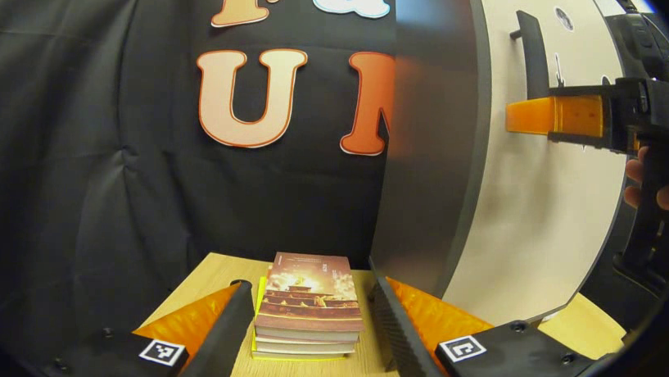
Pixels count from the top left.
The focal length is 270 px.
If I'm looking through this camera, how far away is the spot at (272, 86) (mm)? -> 652 mm
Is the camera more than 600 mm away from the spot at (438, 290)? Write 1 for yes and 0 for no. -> 0
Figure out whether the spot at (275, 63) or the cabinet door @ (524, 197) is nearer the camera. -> The cabinet door @ (524, 197)
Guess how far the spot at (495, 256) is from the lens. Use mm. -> 261 mm
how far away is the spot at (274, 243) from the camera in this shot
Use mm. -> 782 mm
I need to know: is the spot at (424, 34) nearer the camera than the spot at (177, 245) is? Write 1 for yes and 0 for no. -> 1
